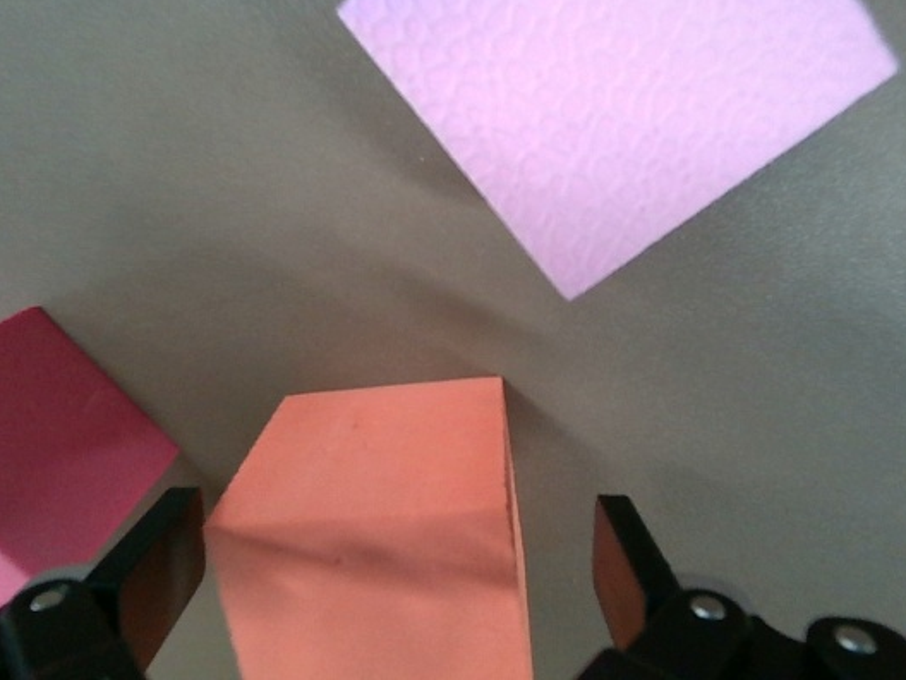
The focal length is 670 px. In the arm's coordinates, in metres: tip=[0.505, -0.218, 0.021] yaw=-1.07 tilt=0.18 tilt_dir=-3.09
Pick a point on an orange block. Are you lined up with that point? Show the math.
Orange block: pixel (374, 526)
Where the gripper would land: (399, 526)
Error right in the image ≈ -0.001 m
Error up in the image ≈ 0.022 m
Image right, in the arm's axes = (cos(yaw), sin(yaw)) = (cos(-1.07), sin(-1.07)) = (0.480, -0.877)
Image up, in the arm's axes = (-sin(yaw), cos(yaw)) = (0.877, 0.480)
Move = error right · image right + error up · image up = -0.001 · (0.480, -0.877) + 0.022 · (0.877, 0.480) = (0.019, 0.011) m
New position = tip + move = (0.505, -0.218) + (0.019, 0.011) = (0.524, -0.207) m
Distance to move = √(0.019² + 0.011²) = 0.022 m
Lined up (within 0.02 m)? 0.022 ≥ 0.02, so no
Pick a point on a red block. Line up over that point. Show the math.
Red block: pixel (14, 423)
Where the gripper would land: (399, 526)
Error right in the image ≈ -0.093 m
Error up in the image ≈ 0.028 m
Image right, in the arm's axes = (cos(yaw), sin(yaw)) = (cos(-1.07), sin(-1.07)) = (0.480, -0.877)
Image up, in the arm's axes = (-sin(yaw), cos(yaw)) = (0.877, 0.480)
Move = error right · image right + error up · image up = -0.093 · (0.480, -0.877) + 0.028 · (0.877, 0.480) = (-0.020, 0.095) m
New position = tip + move = (0.505, -0.218) + (-0.020, 0.095) = (0.485, -0.123) m
Distance to move = √((-0.020)² + 0.095²) = 0.097 m
Lined up before moving (within 0.02 m)? 0.097 ≥ 0.02, so no
